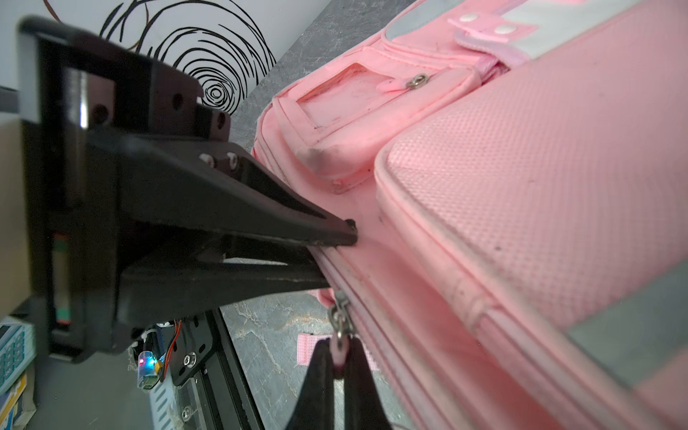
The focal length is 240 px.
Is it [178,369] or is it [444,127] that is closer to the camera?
[444,127]

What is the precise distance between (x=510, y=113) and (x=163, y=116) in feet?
0.447

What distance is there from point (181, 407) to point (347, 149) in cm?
33.6

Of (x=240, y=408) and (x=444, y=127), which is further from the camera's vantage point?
(x=240, y=408)

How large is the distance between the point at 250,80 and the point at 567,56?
0.551 meters

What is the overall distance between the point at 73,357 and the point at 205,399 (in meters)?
0.251

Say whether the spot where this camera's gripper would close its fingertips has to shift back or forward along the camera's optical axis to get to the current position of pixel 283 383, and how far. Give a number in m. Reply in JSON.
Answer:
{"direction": "forward", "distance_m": 0.145}

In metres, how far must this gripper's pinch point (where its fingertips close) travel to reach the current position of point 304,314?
0.173

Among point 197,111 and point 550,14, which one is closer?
point 197,111

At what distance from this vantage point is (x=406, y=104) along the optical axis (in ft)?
0.452

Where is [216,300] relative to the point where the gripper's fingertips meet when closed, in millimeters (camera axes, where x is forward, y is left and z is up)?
(-9, 41, 21)

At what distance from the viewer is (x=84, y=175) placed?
2.52 inches

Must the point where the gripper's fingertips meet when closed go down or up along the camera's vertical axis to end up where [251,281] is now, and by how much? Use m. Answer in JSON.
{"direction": "up", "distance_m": 0.027}

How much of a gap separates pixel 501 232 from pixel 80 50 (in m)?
0.119

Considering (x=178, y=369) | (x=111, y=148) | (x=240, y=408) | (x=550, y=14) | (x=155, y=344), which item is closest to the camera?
(x=111, y=148)

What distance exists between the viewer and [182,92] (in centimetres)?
10.1

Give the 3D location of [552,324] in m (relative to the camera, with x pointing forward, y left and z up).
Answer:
(0.049, -0.044, -0.021)

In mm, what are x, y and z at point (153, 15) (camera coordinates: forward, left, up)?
(397, 301, 306)

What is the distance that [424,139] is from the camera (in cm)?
9.6

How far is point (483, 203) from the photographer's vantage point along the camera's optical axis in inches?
2.73

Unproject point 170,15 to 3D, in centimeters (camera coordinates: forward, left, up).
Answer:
(40.7, 28.1, 31.4)

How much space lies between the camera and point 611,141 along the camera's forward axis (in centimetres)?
7.5

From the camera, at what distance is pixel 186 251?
84 mm

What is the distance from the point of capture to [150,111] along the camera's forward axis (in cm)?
8.6

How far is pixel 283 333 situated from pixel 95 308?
0.207 meters

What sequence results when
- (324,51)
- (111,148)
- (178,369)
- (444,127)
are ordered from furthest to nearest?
1. (324,51)
2. (178,369)
3. (444,127)
4. (111,148)

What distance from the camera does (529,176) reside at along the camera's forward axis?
7.3 cm
